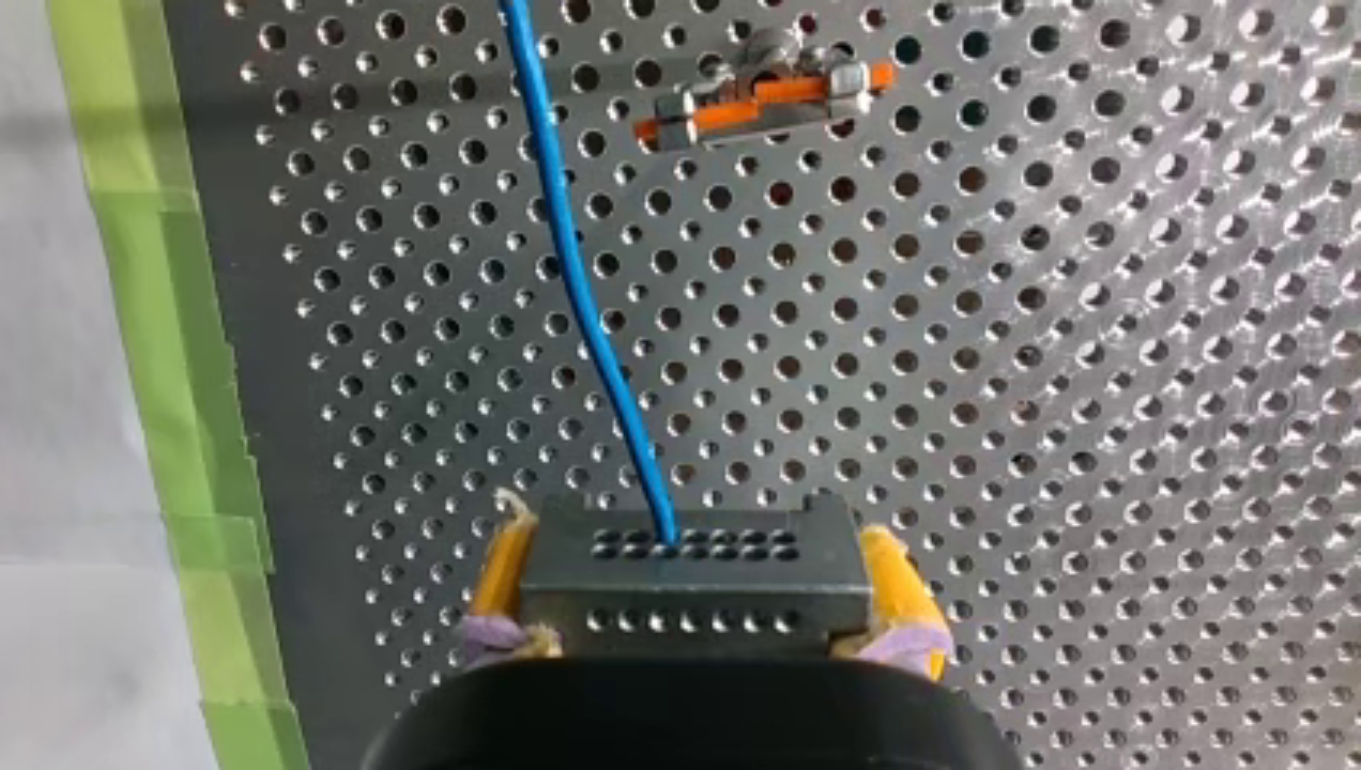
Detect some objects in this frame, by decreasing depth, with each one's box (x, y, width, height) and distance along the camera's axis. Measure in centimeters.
- green tape: [48, 0, 260, 770]; 32.0 cm
- orange metal clip: [636, 61, 260, 83]; 14.9 cm

